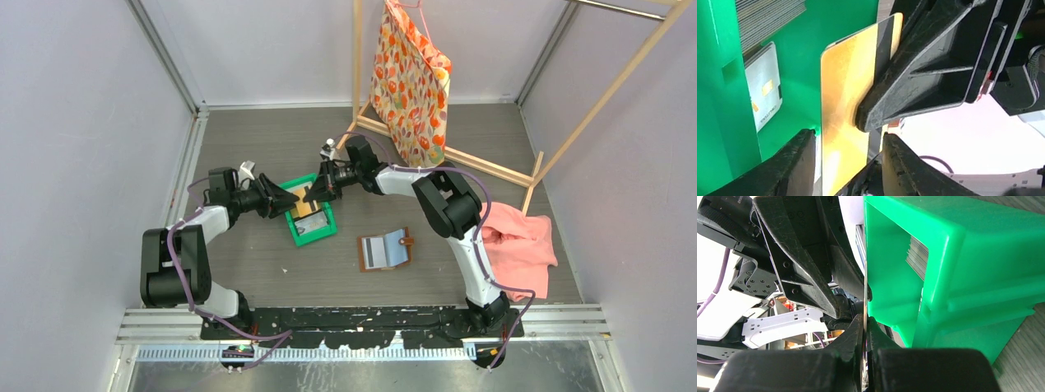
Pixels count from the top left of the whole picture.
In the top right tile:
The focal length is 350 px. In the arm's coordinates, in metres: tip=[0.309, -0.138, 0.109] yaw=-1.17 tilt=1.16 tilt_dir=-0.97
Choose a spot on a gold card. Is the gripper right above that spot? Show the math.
Gold card: pixel (849, 98)
Where the gripper would land: (832, 128)
Gap right in the image ~ 0.012 m
Gap up in the image ~ 0.009 m
Image right, in the arm's axes = (cos(yaw), sin(yaw)) = (cos(-1.17), sin(-1.17)) = (0.390, -0.921)
Image up, in the arm's axes = (-sin(yaw), cos(yaw)) = (0.921, 0.390)
Move = gap right * image right + gap up * image up = 0.012 * (0.390, -0.921) + 0.009 * (0.921, 0.390) = (0.013, -0.008) m
Target = tip + move = (0.309, -0.138) + (0.013, -0.008) = (0.322, -0.146) m
Length of the move = sqrt(0.013**2 + (-0.008)**2) = 0.015 m
Lined up (within 0.02 m)? 0.015 < 0.02, so yes
